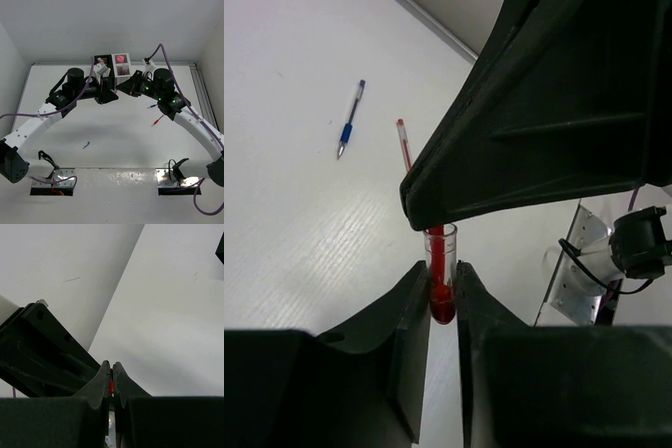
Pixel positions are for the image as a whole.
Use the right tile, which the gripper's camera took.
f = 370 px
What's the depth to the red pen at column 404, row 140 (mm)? It's roughly 533 millimetres from the lens.
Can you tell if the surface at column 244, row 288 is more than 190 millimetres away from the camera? Yes.
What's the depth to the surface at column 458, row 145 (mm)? Its depth is about 109 millimetres.
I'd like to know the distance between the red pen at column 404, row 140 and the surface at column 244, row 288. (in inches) About 11.1 inches apart.
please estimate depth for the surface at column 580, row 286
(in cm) 56.1 centimetres.
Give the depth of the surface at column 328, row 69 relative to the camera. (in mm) Somewhere near 522 millimetres.
